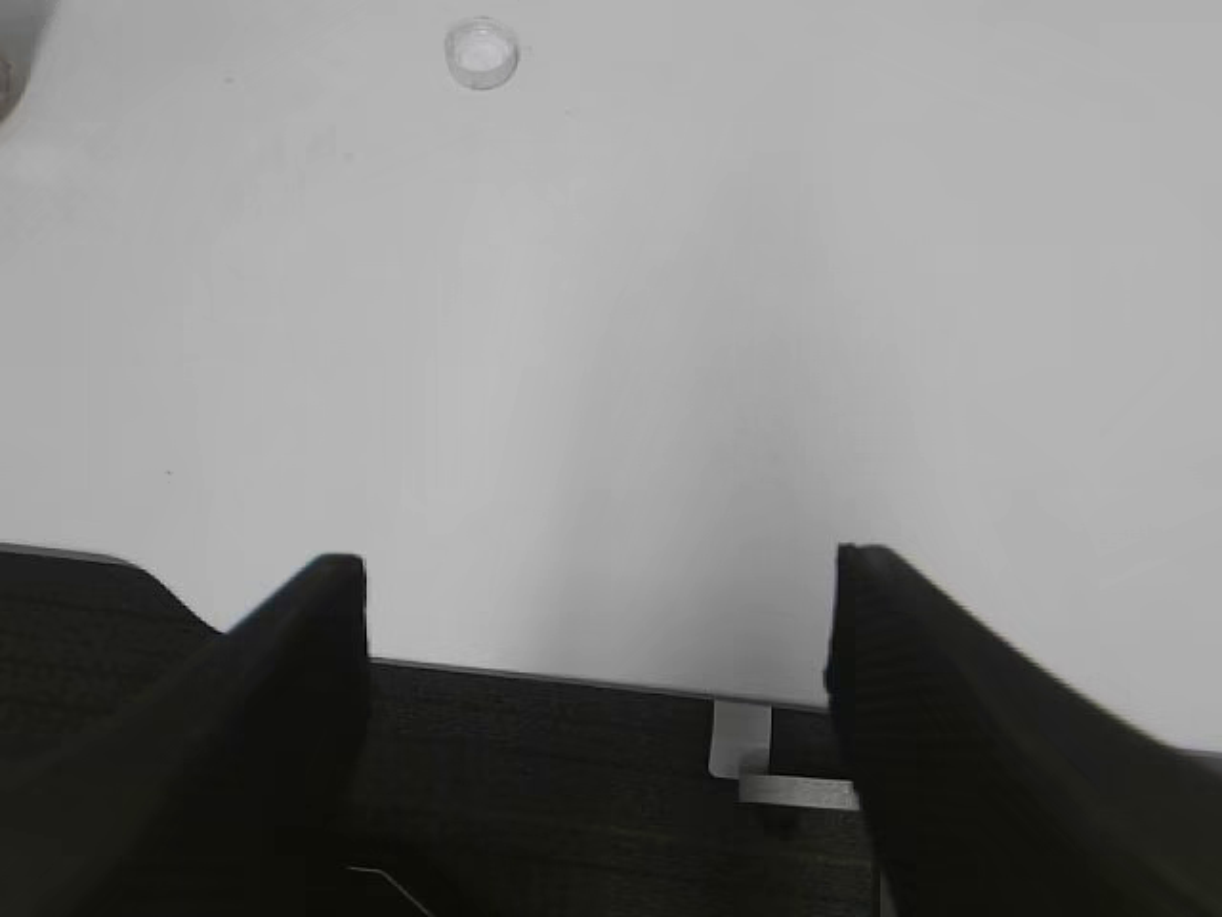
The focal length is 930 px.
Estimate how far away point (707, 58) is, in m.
0.41
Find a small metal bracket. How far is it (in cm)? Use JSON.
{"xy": [745, 747], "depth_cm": 94.7}
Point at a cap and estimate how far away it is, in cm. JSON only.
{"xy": [482, 50], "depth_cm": 40.9}
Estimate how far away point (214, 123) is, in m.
0.39
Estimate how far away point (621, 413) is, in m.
0.35
